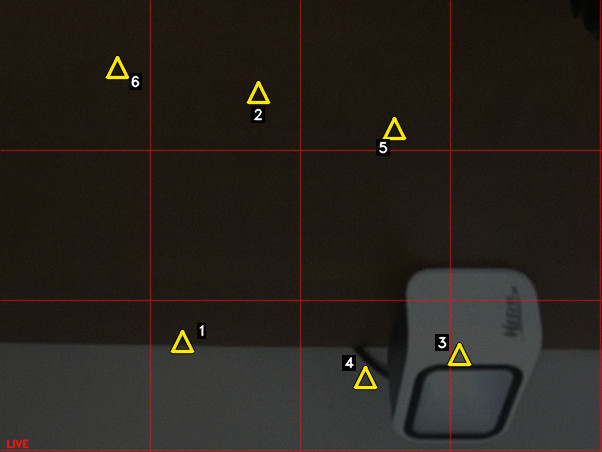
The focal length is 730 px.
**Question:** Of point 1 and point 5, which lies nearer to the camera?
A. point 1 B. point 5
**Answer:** B. point 5

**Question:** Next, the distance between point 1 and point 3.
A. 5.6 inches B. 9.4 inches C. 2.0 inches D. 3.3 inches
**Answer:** B. 9.4 inches

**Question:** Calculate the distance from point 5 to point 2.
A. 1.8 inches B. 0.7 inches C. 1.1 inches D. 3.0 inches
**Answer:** D. 3.0 inches

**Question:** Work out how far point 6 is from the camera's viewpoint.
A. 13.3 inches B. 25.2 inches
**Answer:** A. 13.3 inches

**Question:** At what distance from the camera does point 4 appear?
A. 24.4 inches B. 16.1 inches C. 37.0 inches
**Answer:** A. 24.4 inches

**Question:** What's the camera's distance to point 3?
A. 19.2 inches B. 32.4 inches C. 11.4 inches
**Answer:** A. 19.2 inches

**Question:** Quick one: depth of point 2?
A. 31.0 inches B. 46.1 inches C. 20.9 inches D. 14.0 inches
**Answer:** D. 14.0 inches

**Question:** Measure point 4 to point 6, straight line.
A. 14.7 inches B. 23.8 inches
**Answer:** A. 14.7 inches

